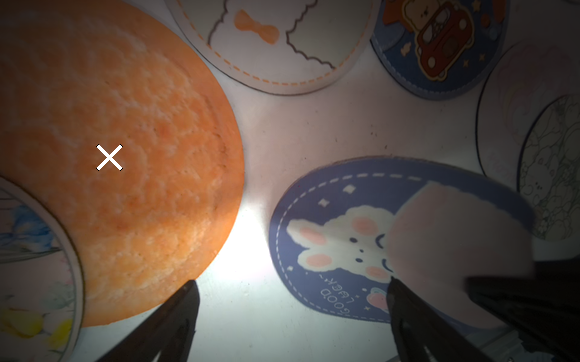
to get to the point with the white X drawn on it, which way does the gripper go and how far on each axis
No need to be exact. left 13 cm; up 4 cm; forward 7 cm
